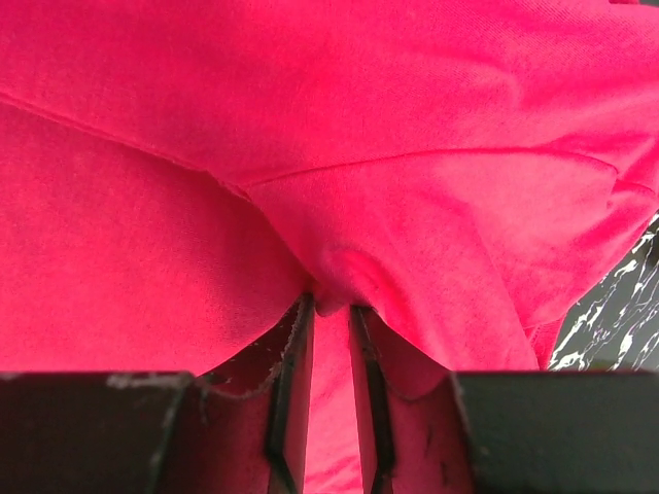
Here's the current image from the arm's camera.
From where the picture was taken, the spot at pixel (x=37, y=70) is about 3.3 in away.
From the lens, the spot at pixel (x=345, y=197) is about 4.9 in away.
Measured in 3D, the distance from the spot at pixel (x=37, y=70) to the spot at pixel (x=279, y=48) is 2.1 in.
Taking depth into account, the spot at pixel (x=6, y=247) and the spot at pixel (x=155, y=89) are 2.1 in apart.
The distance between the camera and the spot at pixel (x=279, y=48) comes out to 4.1 in.
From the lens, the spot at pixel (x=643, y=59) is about 6.0 in away.
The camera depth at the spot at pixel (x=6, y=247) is 3.9 in.
